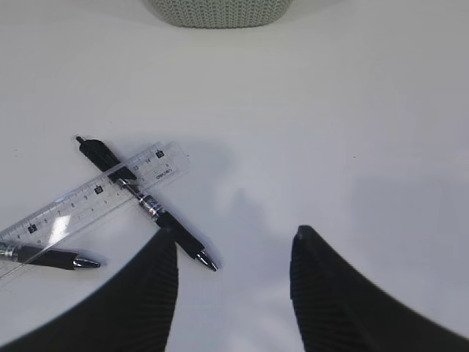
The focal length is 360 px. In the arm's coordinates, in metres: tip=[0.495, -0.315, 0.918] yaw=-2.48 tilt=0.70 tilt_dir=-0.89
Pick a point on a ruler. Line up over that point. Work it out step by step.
Ruler: at (155, 166)
Spot straight below the gripper: (232, 251)
Error right in the image ≈ -0.057 m
Error up in the image ≈ 0.062 m
Image right, in the arm's axes = (cos(yaw), sin(yaw)) = (cos(-2.48), sin(-2.48)) = (-0.789, -0.614)
Image up, in the arm's axes = (-sin(yaw), cos(yaw)) = (0.614, -0.789)
Move = error right × image right + error up × image up = -0.057 × (-0.789, -0.614) + 0.062 × (0.614, -0.789) = (0.083, -0.014) m
Goal = tip + move = (0.495, -0.315) + (0.083, -0.014) = (0.578, -0.329) m
Distance to move = √(0.083² + (-0.014)²) = 0.084 m
Lined up before moving (within 0.02 m)? 0.084 ≥ 0.02, so no
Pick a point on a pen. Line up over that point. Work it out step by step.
Pen: at (95, 149)
Spot straight below the gripper: (232, 251)
Error right in the image ≈ -0.102 m
Error up in the image ≈ 0.076 m
Image right, in the arm's axes = (cos(yaw), sin(yaw)) = (cos(-2.48), sin(-2.48)) = (-0.789, -0.614)
Image up, in the arm's axes = (-sin(yaw), cos(yaw)) = (0.614, -0.789)
Move = error right × image right + error up × image up = -0.102 × (-0.789, -0.614) + 0.076 × (0.614, -0.789) = (0.127, 0.003) m
Goal = tip + move = (0.495, -0.315) + (0.127, 0.003) = (0.622, -0.312) m
Distance to move = √(0.127² + 0.003²) = 0.127 m
Lined up before moving (within 0.02 m)? 0.127 ≥ 0.02, so no
